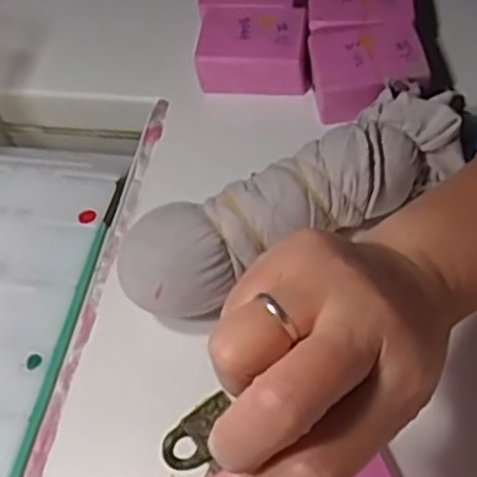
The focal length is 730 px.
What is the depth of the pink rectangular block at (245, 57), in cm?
50.3
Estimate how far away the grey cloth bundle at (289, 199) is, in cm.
41.1
